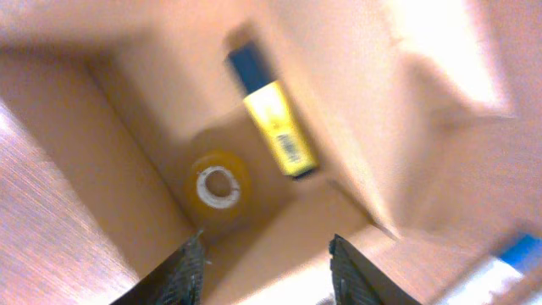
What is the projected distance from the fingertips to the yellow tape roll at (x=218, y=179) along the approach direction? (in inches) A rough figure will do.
About 5 inches along the axis.
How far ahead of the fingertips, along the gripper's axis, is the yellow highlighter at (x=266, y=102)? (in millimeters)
144 millimeters forward.
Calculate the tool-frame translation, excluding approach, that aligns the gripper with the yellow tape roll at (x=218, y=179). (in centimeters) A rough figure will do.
The in-plane displacement from the gripper axis to the yellow tape roll at (x=218, y=179) amounts to 4 centimeters left and 5 centimeters down.
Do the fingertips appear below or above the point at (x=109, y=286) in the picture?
The fingertips appear above the point at (x=109, y=286) in the picture.
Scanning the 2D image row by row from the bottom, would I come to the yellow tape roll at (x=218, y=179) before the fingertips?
No.
